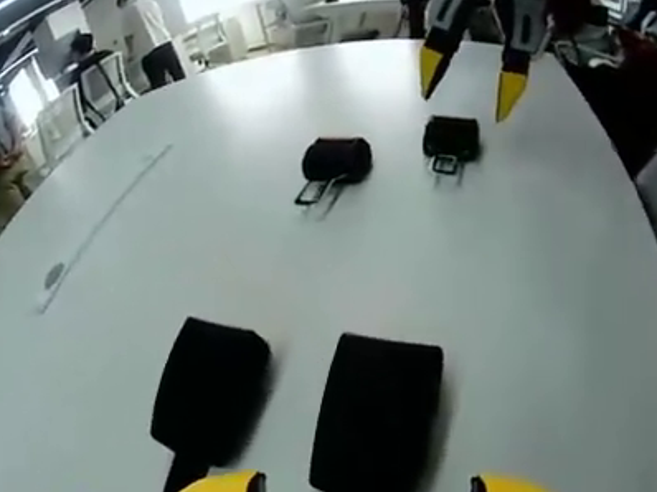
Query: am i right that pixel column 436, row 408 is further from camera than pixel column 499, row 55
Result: No
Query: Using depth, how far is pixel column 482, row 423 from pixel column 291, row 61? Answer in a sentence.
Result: The estimated distance from pixel column 291, row 61 to pixel column 482, row 423 is 71.1 cm.
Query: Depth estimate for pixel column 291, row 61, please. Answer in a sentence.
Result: Pixel column 291, row 61 lies at roughly 65.3 cm from the camera.
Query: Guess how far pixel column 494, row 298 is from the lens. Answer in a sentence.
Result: The distance between the lens and pixel column 494, row 298 is 18.9 cm.
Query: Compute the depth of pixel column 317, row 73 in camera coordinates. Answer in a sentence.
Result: The distance between the lens and pixel column 317, row 73 is 54.8 cm.
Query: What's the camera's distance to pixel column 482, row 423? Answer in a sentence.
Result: In camera coordinates, pixel column 482, row 423 has a depth of 14.2 cm.
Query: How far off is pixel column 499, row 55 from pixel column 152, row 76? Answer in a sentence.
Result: Measured in 3D, the distance from pixel column 152, row 76 to pixel column 499, row 55 is 322.8 cm.
